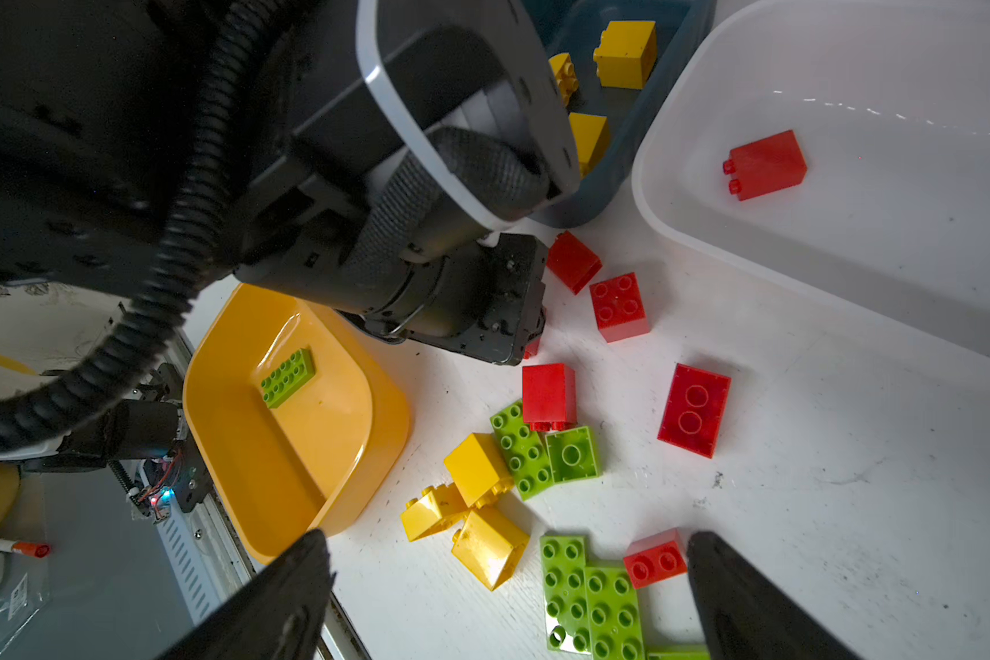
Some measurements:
(1) If I add a logo on one half, which half makes it overlap the red lego at (x=767, y=167), right or left?
a) left
b) right
Solution: b
(2) Would shoving the white container at (x=904, y=86) rightward bring it closer to the middle of the picture?
a) no
b) yes
Solution: a
